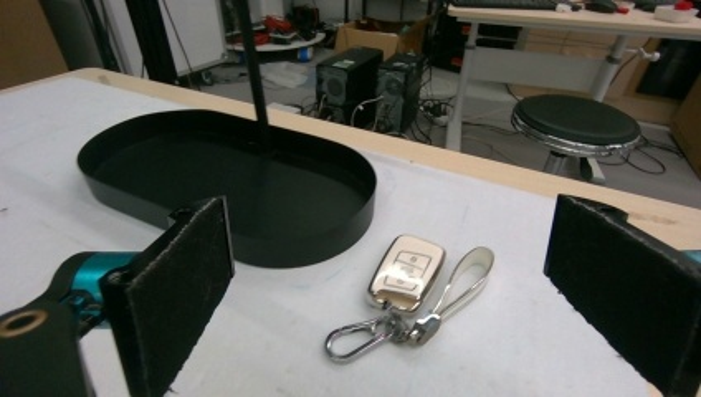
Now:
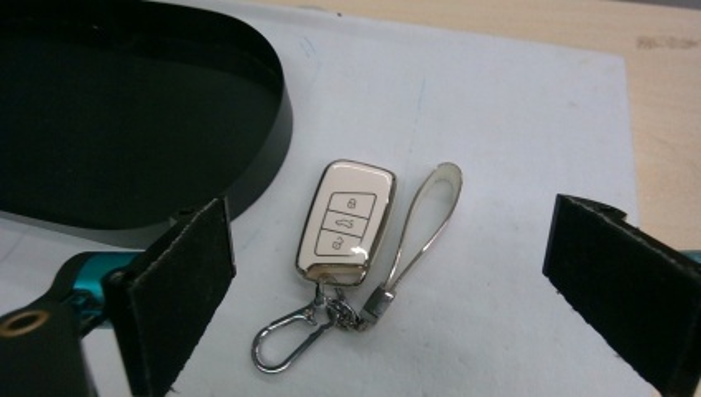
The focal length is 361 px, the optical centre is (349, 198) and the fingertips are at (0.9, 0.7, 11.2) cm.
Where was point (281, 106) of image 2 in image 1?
[370, 199]
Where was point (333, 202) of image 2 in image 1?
[400, 256]
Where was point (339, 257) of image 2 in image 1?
[401, 288]
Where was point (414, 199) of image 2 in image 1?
[458, 263]
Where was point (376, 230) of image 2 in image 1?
[429, 278]
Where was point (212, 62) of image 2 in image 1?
[322, 172]
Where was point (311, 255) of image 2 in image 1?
[380, 284]
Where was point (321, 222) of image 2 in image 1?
[390, 266]
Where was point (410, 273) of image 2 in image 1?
[451, 316]
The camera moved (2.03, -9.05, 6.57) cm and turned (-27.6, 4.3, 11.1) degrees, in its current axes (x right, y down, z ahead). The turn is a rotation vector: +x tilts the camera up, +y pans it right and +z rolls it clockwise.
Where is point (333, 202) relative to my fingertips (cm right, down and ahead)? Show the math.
Same point in image 1: (400, 256)
Lens distortion: small
Corrected for the turn = (400, 256) rotated by (27.6, -4.3, -11.1) degrees = (367, 70)
Parallax in y = 70 − 202 = -132 px
Pixels from centre = 70 − 198 = -128 px
Depth = (focal length × move down − pixels from centre × move ahead) / parallax = (361 × (-9.05) − (-128) × 6.57) / (-132) = (-3267.05 − (-840.96)) / (-132) = -2426.09 / (-132) = 18.4 cm
Right of the camera = (x − centre x) × depth / focal length = (333 − 349) × 18.4 / 361 = -0.8 cm
Down from the camera = (y − centre y) × depth / focal length = (202 − 198) × 18.4 / 361 = 0.2 cm
Offset = (right, down, depth) − fingertips = (-0.8, 0.2, 18.4) − (0.9, 0.7, 11.2) = (-1.7, -0.5, 7.2) cm
Between the fingers? no
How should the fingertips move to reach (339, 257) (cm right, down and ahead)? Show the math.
Same point in image 1: (401, 288)
Lens distortion: small
Corrected for the turn = (401, 288) rotated by (27.6, -4.3, -11.1) degrees = (373, 103)
Parallax in y = 103 − 257 = -154 px
Pixels from centre = 103 − 198 = -95 px
Depth = (focal length × move down − pixels from centre × move ahead) / parallax = (361 × (-9.05) − (-95) × 6.57) / (-154) = (-3267.05 − (-624.15)) / (-154) = -2642.9 / (-154) = 17.2 cm
Right of the camera = (x − centre x) × depth / focal length = (339 − 349) × 17.2 / 361 = -0.5 cm
Down from the camera = (y − centre y) × depth / focal length = (257 − 198) × 17.2 / 361 = 2.8 cm
Offset = (right, down, depth) − fingertips = (-0.5, 2.8, 17.2) − (0.9, 0.7, 11.2) = (-1.4, 2.1, 6.0) cm
Between the fingers? no
